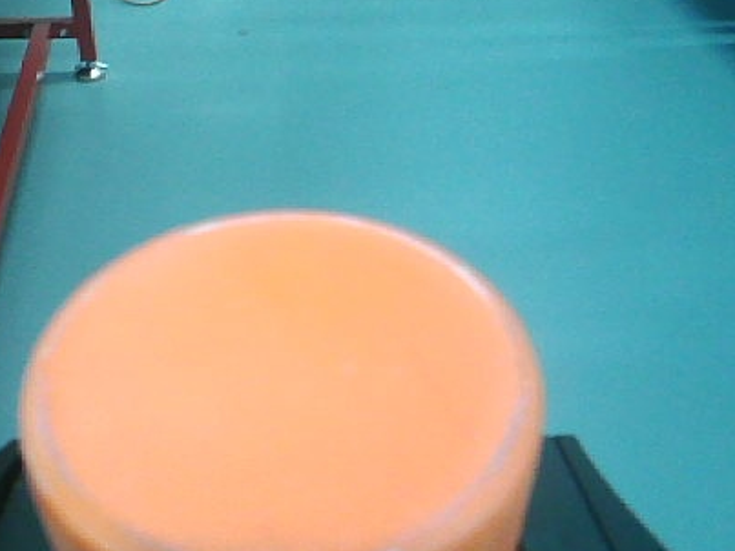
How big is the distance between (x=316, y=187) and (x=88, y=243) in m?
0.472

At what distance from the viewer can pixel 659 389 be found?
153.3cm

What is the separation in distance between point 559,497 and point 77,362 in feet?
0.182

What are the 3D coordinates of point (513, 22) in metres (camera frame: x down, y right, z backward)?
(-0.660, 0.378, -2.378)

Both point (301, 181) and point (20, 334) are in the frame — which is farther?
point (301, 181)

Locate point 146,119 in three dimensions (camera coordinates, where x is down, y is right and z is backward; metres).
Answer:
(-0.349, -0.492, -1.964)

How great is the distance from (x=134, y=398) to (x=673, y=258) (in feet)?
5.847

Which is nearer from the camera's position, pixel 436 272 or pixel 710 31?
pixel 436 272

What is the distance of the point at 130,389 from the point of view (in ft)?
0.285

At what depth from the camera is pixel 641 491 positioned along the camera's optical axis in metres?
1.384

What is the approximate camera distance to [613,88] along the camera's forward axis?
2178 mm

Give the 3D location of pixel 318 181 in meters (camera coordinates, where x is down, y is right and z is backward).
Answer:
(-0.194, -0.101, -1.849)

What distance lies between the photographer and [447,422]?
86mm

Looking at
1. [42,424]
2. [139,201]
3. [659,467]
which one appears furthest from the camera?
[139,201]

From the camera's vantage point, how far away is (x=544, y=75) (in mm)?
2199

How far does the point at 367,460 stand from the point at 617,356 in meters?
1.553

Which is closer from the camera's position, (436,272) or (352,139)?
(436,272)

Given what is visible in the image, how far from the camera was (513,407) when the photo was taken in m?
0.086

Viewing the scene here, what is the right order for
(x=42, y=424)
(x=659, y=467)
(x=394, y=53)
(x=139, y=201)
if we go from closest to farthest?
1. (x=42, y=424)
2. (x=659, y=467)
3. (x=139, y=201)
4. (x=394, y=53)

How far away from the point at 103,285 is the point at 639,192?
1.906m

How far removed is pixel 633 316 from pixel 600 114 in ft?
2.069

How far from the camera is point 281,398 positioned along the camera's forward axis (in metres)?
0.087

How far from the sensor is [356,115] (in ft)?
6.660
